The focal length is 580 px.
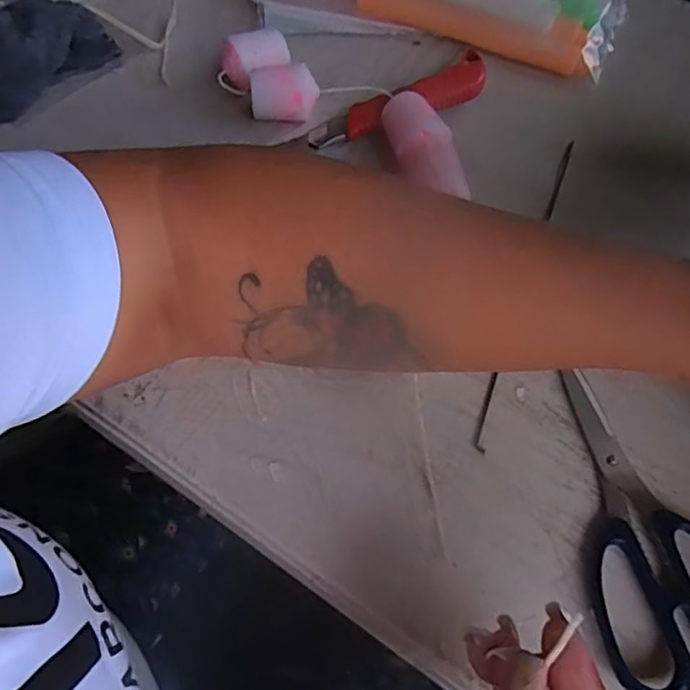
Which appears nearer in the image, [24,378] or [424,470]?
[24,378]

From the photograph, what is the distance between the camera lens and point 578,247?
212mm

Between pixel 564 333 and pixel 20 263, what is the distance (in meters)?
0.18

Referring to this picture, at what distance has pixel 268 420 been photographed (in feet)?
1.03

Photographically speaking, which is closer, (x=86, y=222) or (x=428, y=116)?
(x=86, y=222)

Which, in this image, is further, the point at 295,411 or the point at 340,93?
the point at 340,93

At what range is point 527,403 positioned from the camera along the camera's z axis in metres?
0.33

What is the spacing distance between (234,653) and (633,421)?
31.6cm

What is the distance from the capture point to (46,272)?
171 millimetres

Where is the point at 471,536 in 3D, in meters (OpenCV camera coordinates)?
(0.063, 0.096, 0.288)

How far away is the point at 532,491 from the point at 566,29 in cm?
36.0

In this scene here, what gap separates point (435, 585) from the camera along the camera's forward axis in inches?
10.95

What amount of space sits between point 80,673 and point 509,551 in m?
0.19

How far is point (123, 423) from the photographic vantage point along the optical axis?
31.3cm

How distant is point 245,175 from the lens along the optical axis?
207 mm

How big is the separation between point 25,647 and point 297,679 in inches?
10.90

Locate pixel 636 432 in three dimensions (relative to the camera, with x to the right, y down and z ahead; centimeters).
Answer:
(16.2, 4.9, 31.9)

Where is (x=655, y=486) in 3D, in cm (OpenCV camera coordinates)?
(16.5, 7.5, 30.6)

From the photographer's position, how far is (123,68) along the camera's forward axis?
456 mm

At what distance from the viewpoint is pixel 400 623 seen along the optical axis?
0.27 m

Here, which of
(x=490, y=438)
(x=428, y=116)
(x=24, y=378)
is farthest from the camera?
(x=428, y=116)

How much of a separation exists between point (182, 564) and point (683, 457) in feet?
1.21

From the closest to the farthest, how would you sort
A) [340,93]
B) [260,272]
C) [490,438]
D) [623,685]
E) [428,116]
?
[260,272]
[623,685]
[490,438]
[428,116]
[340,93]
